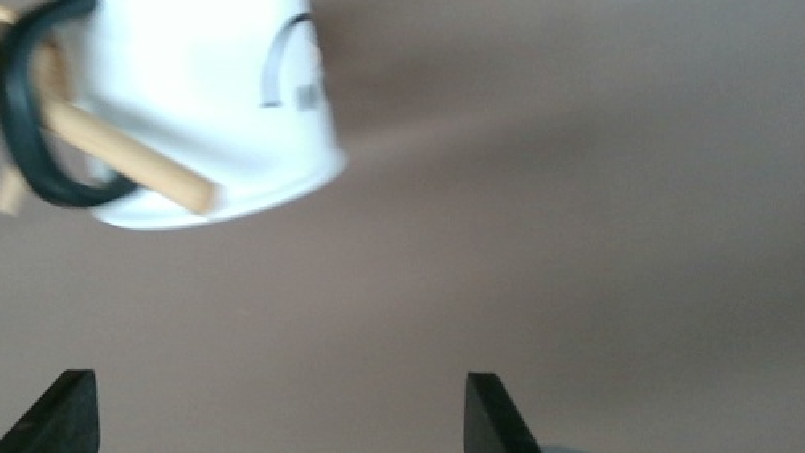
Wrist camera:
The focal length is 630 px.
1. left or right for the peg at <130, 156>
Left.
2. What distance is the cup at <200, 68> from the robot's fingertips (m)?
0.109 m.
3. how far do the fingers have to go forward to get to the peg at <130, 156>
Give it in m.
0.011 m.
4. For the peg at <130, 156>, give the up-or-down offset from the gripper's boresight in the wrist image. Give it in m.
0.065 m up.
